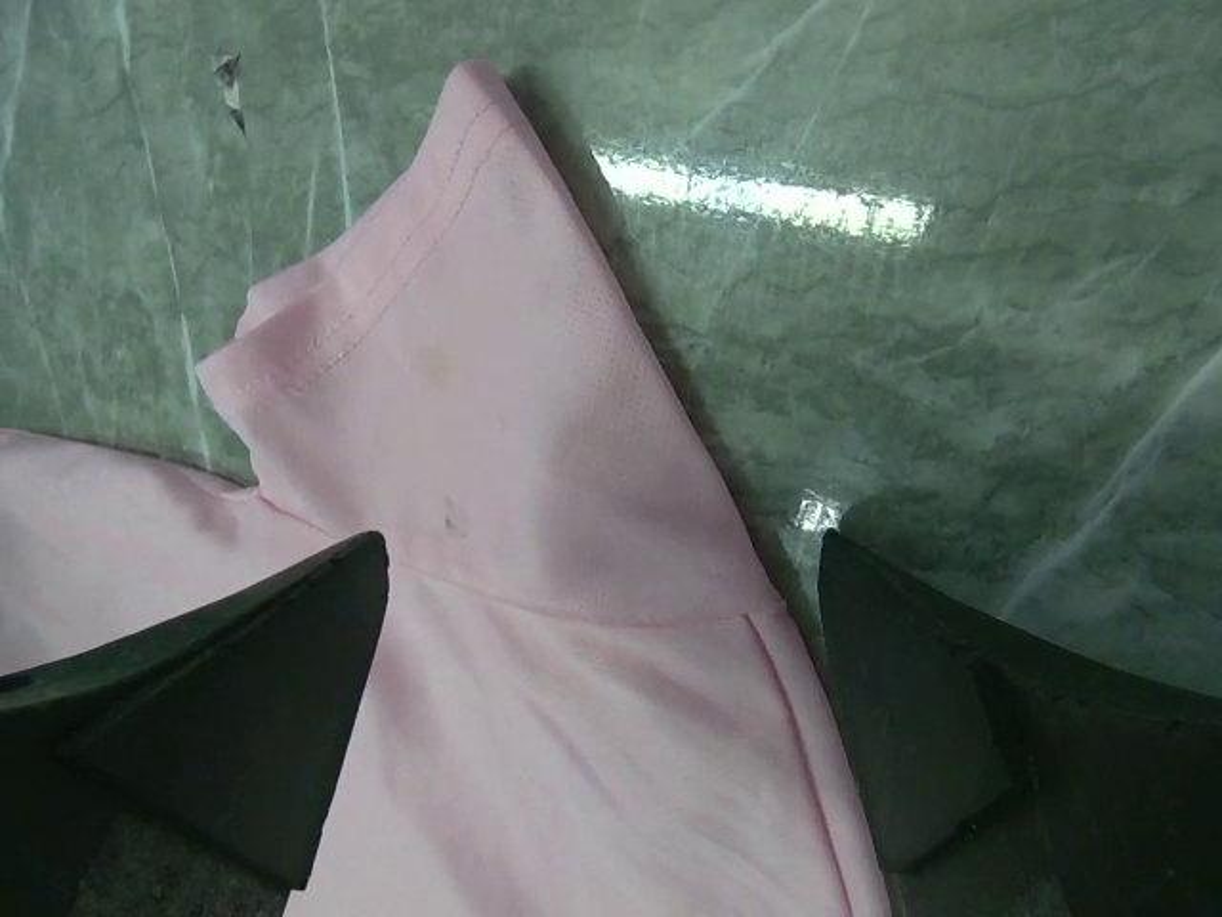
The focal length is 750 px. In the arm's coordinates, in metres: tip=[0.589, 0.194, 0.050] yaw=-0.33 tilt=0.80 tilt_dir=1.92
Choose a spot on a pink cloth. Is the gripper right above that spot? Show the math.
Pink cloth: pixel (596, 734)
Going straight down, the gripper lands at: (657, 514)
Offset right in the picture ~ -0.018 m
Offset up in the picture ~ -0.067 m
Picture right, in the arm's axes = (cos(yaw), sin(yaw)) = (cos(-0.33), sin(-0.33)) = (0.946, -0.324)
Picture up, in the arm's axes = (-sin(yaw), cos(yaw)) = (0.324, 0.946)
Move = offset right * picture right + offset up * picture up = -0.018 * (0.946, -0.324) + (-0.067) * (0.324, 0.946) = (-0.039, -0.058) m
New position = tip + move = (0.589, 0.194) + (-0.039, -0.058) = (0.550, 0.136) m
Distance to move = sqrt((-0.039)**2 + (-0.058)**2) = 0.070 m
Lined up (within 0.02 m)? 0.070 >= 0.02, so no
